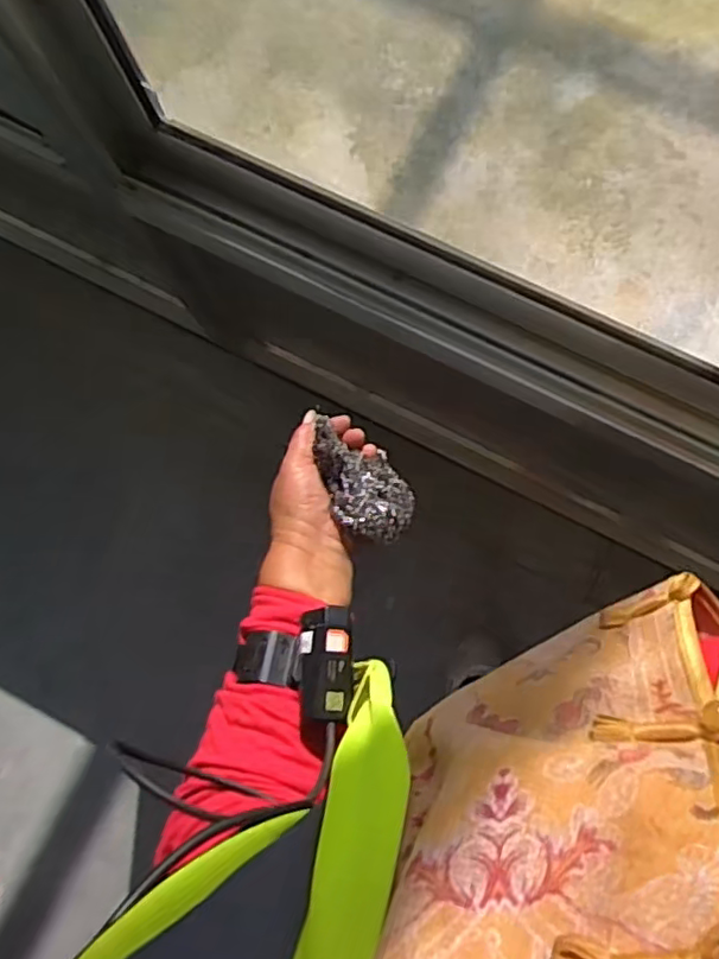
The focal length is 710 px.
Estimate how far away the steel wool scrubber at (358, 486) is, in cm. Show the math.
Opposite edges: (317, 416), (403, 533)
Real span: about 11.2 cm
Span in the image = sqrt((403 - 317)^2 + (533 - 416)^2) = 145 px
Distance from the camera = focal length * real span / span in the image = 710 * 11.2 / 145 = 54.8 cm
